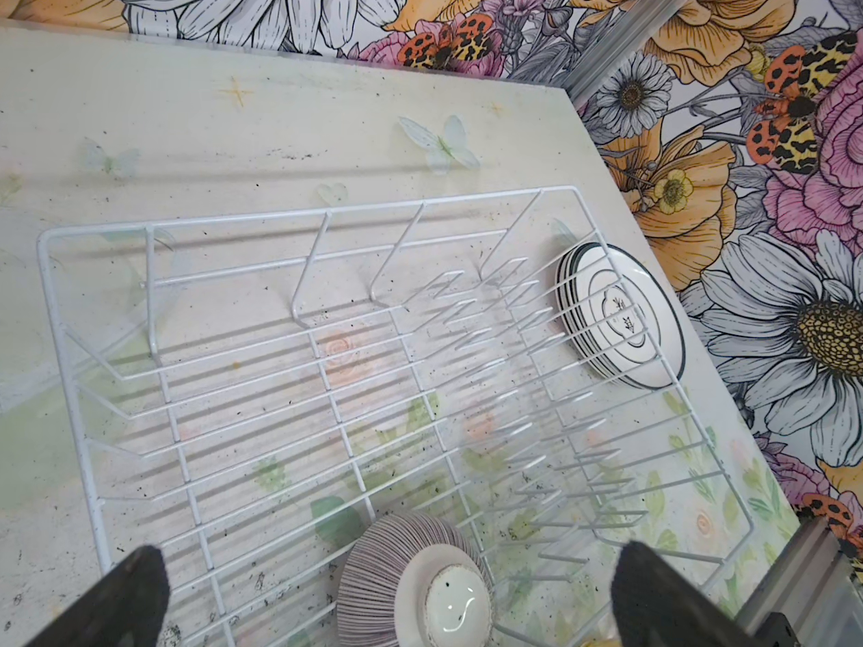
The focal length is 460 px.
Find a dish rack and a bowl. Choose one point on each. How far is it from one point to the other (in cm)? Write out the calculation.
Dish rack: pixel (348, 373), depth ≈ 40.0 cm
Bowl: pixel (416, 584), depth ≈ 28.2 cm
Offset in the image plane ≈ 11.9 cm
Depth offset = 40.0 - 28.2 = 11.8 cm
Total distance = √(offset in the image plane² + depth offset²) = √(11.9² + 11.8²) = 16.8 cm
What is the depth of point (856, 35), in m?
0.55
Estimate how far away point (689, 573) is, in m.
0.49
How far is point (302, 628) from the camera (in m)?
0.29
